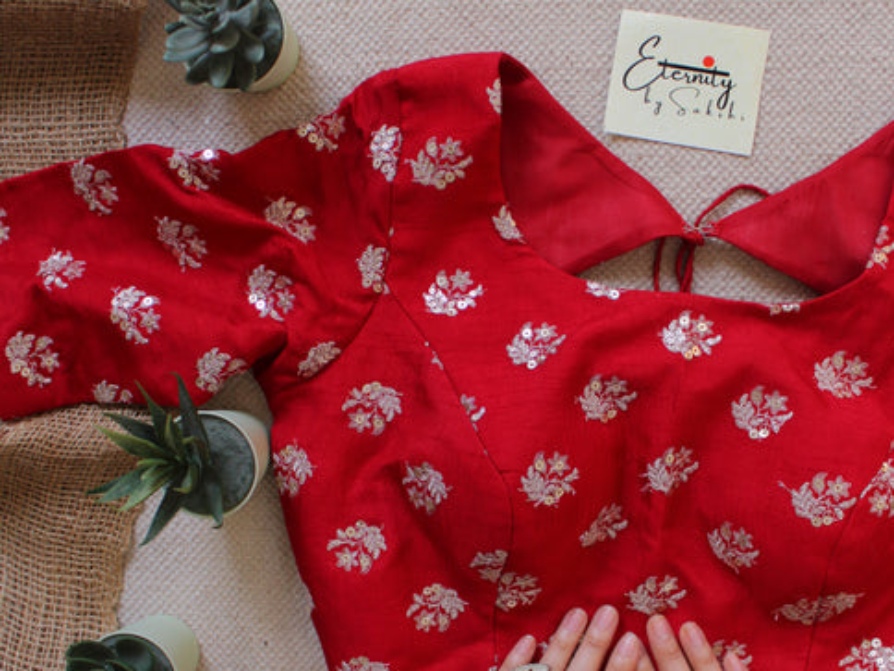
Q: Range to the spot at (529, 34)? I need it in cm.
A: 67.0 cm
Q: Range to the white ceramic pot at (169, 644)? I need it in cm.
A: 63.4 cm
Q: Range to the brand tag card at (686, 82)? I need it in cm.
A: 66.6 cm
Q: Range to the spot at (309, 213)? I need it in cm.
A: 62.6 cm
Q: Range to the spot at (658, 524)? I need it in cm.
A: 61.2 cm
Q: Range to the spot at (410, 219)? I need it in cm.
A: 60.8 cm
